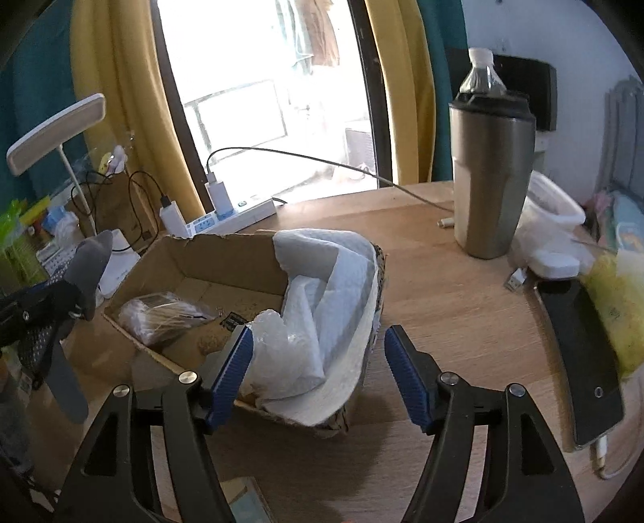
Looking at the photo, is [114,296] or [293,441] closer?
[293,441]

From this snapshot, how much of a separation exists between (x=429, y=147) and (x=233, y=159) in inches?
64.44

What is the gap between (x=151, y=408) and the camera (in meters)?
0.06

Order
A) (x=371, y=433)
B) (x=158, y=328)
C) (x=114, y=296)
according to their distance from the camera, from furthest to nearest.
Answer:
1. (x=114, y=296)
2. (x=158, y=328)
3. (x=371, y=433)

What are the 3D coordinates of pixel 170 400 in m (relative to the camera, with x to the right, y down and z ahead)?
(-0.048, 0.044, 0.061)

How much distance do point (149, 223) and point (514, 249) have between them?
23.71 inches

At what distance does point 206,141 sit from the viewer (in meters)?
1.72

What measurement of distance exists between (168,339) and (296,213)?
0.859 feet

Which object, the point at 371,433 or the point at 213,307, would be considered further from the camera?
the point at 213,307

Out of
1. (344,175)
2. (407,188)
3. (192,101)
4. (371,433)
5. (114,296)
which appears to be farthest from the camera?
(344,175)

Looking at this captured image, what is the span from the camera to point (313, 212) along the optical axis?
37.7 cm

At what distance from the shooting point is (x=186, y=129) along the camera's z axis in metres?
0.57

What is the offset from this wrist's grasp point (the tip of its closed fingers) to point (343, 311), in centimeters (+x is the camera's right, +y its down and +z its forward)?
(1.3, -0.9, 1.0)

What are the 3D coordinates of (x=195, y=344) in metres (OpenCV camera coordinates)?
(-0.119, 0.079, 0.210)

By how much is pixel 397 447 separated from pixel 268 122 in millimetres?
1976

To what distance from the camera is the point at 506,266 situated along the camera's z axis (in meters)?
0.21

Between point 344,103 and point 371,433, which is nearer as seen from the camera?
point 371,433

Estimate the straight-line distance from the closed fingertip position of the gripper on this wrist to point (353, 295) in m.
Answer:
0.03

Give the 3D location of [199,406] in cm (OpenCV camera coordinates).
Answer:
(-3.8, 4.7, 6.4)

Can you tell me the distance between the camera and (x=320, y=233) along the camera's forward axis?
181 millimetres

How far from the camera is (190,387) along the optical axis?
68 millimetres

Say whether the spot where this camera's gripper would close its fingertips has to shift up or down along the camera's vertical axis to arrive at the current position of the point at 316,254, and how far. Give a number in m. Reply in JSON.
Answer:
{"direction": "up", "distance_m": 0.043}

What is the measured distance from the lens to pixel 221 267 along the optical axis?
254mm

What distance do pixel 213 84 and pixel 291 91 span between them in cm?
62.2

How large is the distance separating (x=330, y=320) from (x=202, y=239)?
173 mm

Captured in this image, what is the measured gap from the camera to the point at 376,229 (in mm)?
306

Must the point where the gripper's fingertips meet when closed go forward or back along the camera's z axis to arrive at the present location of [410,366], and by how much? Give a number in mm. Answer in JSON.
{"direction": "back", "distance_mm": 46}
